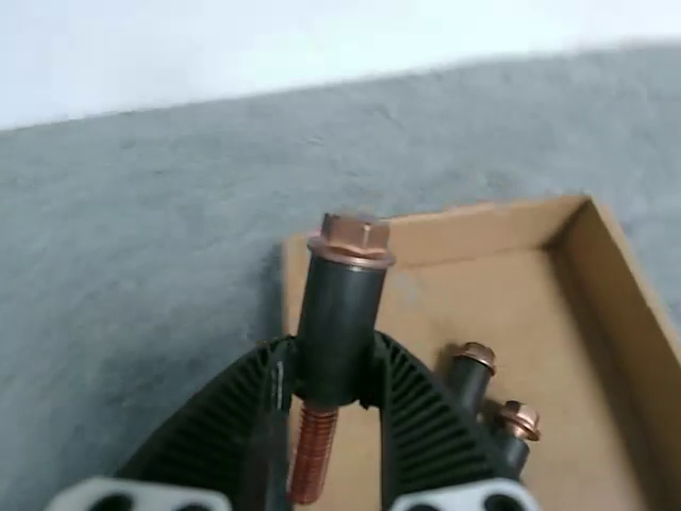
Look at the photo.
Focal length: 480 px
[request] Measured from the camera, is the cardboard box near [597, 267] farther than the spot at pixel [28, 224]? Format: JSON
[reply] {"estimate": false}
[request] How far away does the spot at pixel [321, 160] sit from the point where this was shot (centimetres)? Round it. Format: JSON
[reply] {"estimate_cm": 35}
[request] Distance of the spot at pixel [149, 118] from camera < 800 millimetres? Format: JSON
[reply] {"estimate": true}
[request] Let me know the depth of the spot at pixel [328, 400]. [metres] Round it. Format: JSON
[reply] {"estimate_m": 0.12}
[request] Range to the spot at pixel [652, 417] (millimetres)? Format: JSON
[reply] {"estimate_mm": 217}
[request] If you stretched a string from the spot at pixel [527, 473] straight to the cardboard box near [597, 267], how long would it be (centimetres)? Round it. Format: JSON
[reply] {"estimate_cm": 11}
